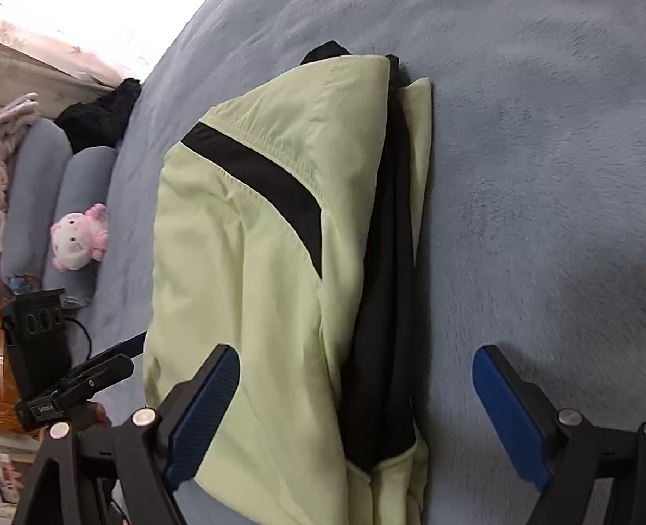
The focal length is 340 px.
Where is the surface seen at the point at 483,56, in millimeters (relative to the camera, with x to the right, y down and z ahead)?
(81, -108, 134)

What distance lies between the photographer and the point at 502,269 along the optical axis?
11.4 cm

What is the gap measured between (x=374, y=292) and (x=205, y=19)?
865 mm

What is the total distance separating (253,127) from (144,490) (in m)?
0.190

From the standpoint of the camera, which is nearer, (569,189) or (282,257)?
(569,189)

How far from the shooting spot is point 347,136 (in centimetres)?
13.8

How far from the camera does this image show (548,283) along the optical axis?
3.92 inches

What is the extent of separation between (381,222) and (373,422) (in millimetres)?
83

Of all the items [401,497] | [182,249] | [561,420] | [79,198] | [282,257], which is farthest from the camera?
[79,198]

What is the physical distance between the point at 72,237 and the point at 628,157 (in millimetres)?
1089

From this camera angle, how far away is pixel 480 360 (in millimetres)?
100

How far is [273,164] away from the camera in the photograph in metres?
0.173

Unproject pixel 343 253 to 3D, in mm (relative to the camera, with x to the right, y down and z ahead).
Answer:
(8, -4, 131)

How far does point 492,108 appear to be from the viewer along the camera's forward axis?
5.01 inches

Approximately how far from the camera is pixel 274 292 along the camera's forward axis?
0.500 feet

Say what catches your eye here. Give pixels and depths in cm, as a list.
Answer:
- jacket (268, 263): 16.0 cm
- bed (600, 111): 8.9 cm

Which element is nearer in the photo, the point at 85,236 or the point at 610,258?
the point at 610,258

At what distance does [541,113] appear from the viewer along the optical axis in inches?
4.30
